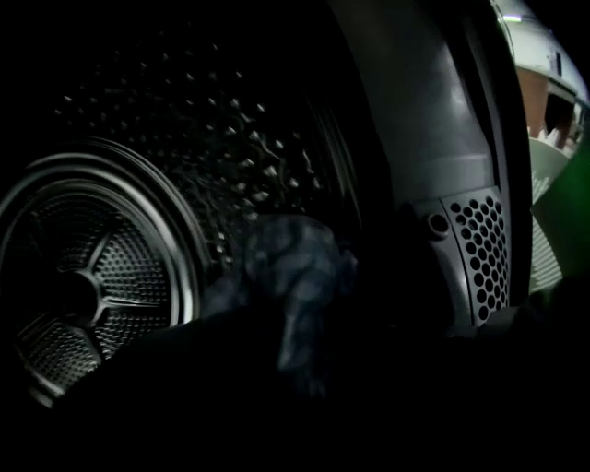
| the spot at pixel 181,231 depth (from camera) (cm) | 24.1 |
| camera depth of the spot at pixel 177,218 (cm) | 23.3 |
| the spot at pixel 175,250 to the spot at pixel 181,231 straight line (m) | 0.041 |
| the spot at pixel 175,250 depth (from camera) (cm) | 23.4 |
